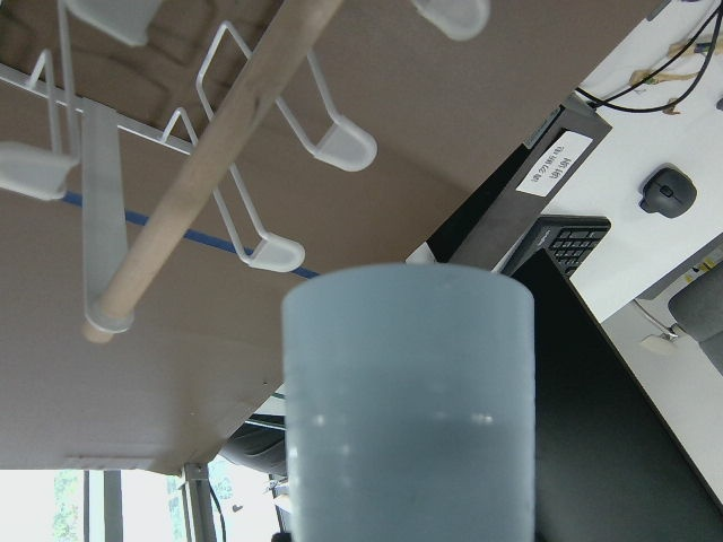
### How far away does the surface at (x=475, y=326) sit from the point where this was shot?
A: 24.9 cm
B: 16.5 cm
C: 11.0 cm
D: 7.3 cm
C

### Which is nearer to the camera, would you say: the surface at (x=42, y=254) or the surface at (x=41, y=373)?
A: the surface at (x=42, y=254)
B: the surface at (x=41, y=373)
A

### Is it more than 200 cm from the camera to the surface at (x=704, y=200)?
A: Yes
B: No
B

